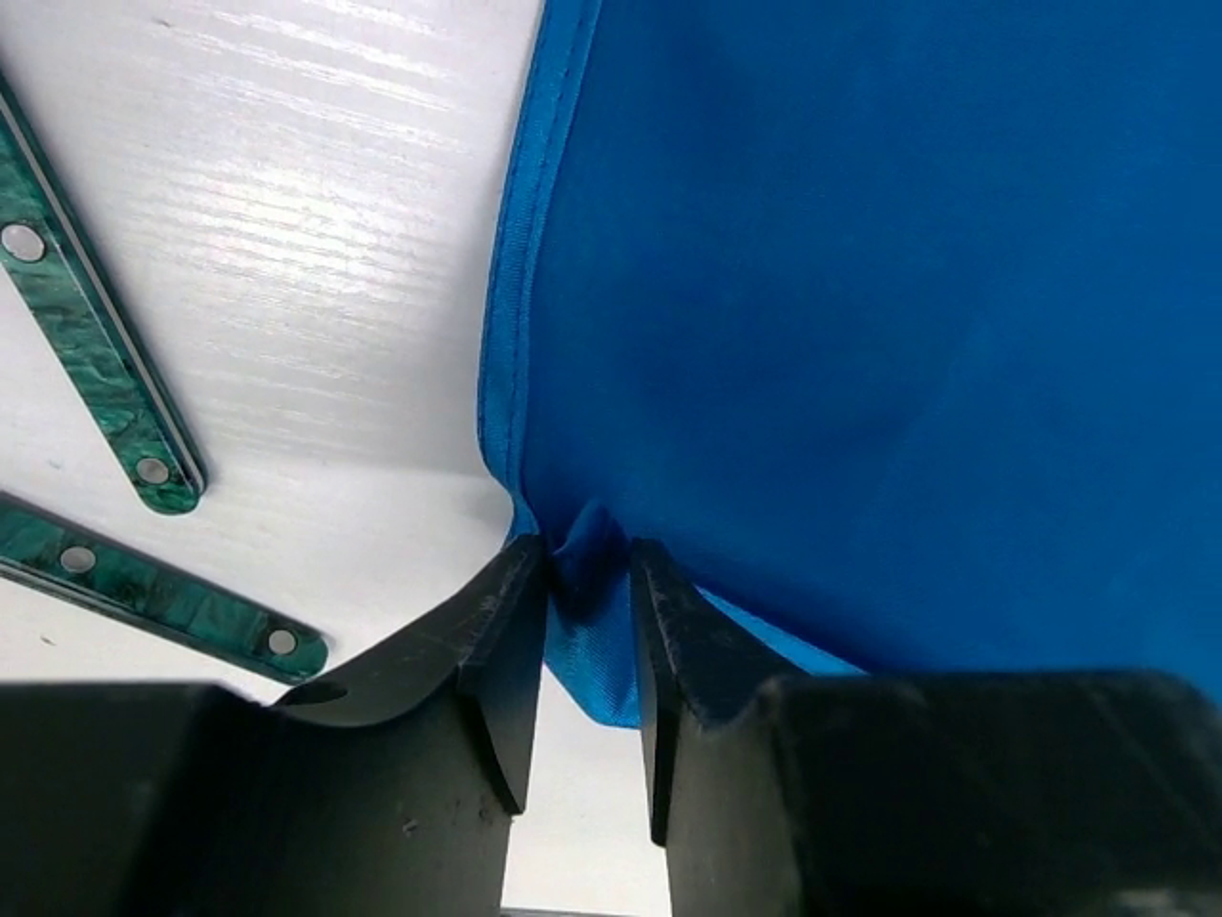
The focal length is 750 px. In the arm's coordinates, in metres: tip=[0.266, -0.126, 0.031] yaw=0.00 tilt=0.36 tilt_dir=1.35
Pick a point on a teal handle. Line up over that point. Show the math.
Teal handle: at (48, 554)
Going straight down, the gripper lands at: (582, 496)
Error right in the picture ≈ -0.113 m
Error up in the picture ≈ -0.004 m
Picture right, in the arm's axes = (cos(yaw), sin(yaw)) = (cos(0.00), sin(0.00)) = (1.000, 0.000)
Picture up, in the arm's axes = (-sin(yaw), cos(yaw)) = (0.000, 1.000)
Move = error right * picture right + error up * picture up = -0.113 * (1.000, 0.000) + (-0.004) * (0.000, 1.000) = (-0.113, -0.004) m
Goal = tip + move = (0.266, -0.126) + (-0.113, -0.004) = (0.153, -0.130) m
Distance to move = sqrt((-0.113)^2 + (-0.004)^2) = 0.113 m
Lined up already (within 0.02 m)? 0.113 >= 0.02, so no
